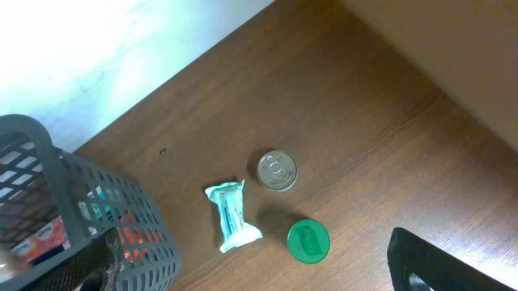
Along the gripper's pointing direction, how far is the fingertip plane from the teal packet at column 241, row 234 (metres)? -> 0.28m.
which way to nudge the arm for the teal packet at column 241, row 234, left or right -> Left.
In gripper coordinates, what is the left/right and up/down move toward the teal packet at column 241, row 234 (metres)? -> Left by 0.03m, down by 0.26m.
